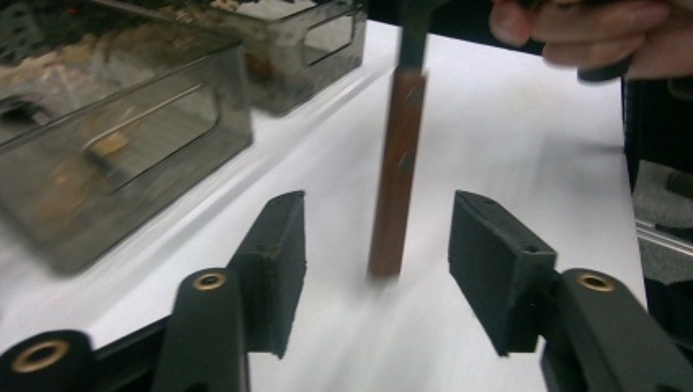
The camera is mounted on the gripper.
Operator: What is the distance between the camera and the brown wooden handle @ x=407, y=79 in centimeters? Digits only.
Robot: 13.7
Operator: What's the minimum gripper opening that fits around the brown wooden handle @ x=407, y=79 in centimeters? Digits only.
Robot: 1.3
Operator: Longest side of the brown wooden handle @ x=407, y=79 — how long in centimeters? Digits only.
Robot: 9.4
